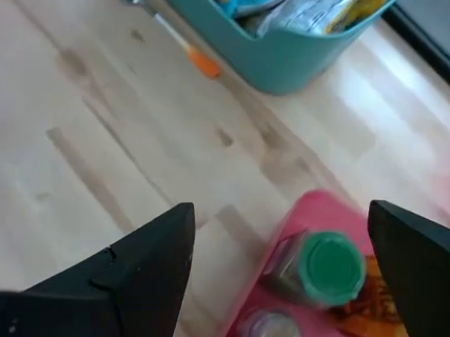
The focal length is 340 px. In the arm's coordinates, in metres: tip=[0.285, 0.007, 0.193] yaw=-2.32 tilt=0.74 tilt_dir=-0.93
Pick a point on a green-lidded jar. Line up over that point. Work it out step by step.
Green-lidded jar: pixel (314, 271)
Spot straight below the gripper: (232, 266)
Gap right in the picture ≈ 0.039 m
Gap up in the picture ≈ -0.010 m
Picture right, in the arm's axes = (cos(yaw), sin(yaw)) = (cos(-2.32), sin(-2.32)) = (-0.681, -0.732)
Picture up, in the arm's axes = (-sin(yaw), cos(yaw)) = (0.732, -0.681)
Move = gap right · picture right + gap up · picture up = 0.039 · (-0.681, -0.732) + (-0.010) · (0.732, -0.681) = (-0.034, -0.022) m
New position = tip + move = (0.285, 0.007) + (-0.034, -0.022) = (0.251, -0.015) m
Distance to move = √((-0.034)² + (-0.022)²) = 0.040 m
Lined up already (within 0.02 m)? 0.040 ≥ 0.02, so no
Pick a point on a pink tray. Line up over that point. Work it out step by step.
Pink tray: pixel (318, 213)
Spot straight below the gripper: (232, 266)
Gap right in the picture ≈ 0.078 m
Gap up in the picture ≈ 0.048 m
Picture right, in the arm's axes = (cos(yaw), sin(yaw)) = (cos(-2.32), sin(-2.32)) = (-0.681, -0.732)
Picture up, in the arm's axes = (-sin(yaw), cos(yaw)) = (0.732, -0.681)
Move = gap right · picture right + gap up · picture up = 0.078 · (-0.681, -0.732) + 0.048 · (0.732, -0.681) = (-0.018, -0.090) m
New position = tip + move = (0.285, 0.007) + (-0.018, -0.090) = (0.267, -0.083) m
Distance to move = √((-0.018)² + (-0.090)²) = 0.092 m
Lined up already (within 0.02 m)? 0.092 ≥ 0.02, so no
